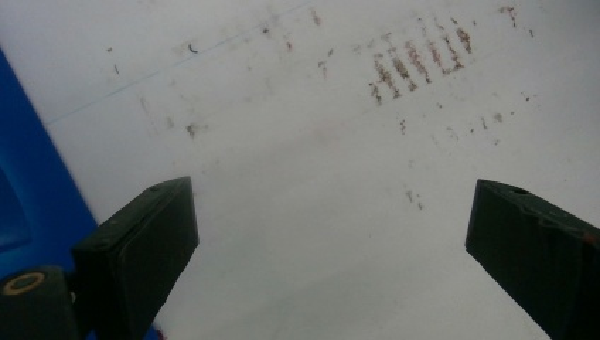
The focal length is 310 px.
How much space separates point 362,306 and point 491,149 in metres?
0.133

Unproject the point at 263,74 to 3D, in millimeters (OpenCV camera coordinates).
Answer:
(-23, -60, 191)

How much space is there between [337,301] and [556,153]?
17.4 centimetres

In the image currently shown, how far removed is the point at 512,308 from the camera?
0.206 metres

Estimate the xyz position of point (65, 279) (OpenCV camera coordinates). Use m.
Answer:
(-0.044, 0.021, 0.057)

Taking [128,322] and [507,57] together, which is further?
[507,57]

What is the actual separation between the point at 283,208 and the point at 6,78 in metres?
0.179

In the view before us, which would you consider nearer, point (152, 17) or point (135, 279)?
point (135, 279)

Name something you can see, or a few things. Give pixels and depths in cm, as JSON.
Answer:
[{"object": "smudges", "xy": [418, 64], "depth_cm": 19.4}]

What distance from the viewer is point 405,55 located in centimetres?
19.4

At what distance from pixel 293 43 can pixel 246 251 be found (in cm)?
13.5

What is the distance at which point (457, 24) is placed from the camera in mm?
194

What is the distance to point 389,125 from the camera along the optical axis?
196mm

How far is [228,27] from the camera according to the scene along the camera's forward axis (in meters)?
0.189

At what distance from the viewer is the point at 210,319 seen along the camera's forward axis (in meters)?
0.199

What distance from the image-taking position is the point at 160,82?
0.189 meters

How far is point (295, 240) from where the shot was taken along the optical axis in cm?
19.8
